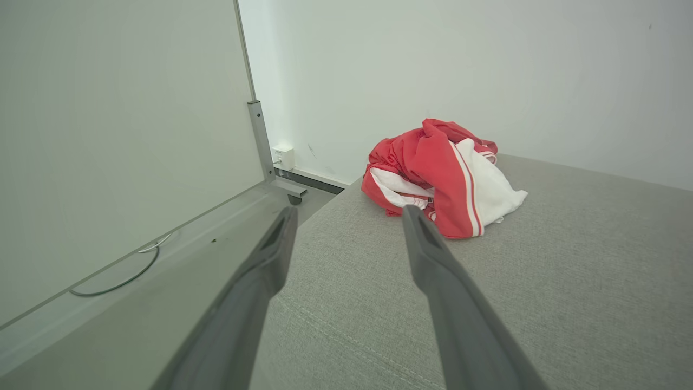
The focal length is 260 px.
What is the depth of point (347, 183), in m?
0.996
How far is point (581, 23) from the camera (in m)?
0.488
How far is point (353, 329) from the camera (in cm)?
24.9
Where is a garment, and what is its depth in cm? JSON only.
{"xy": [431, 171], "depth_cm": 30.5}
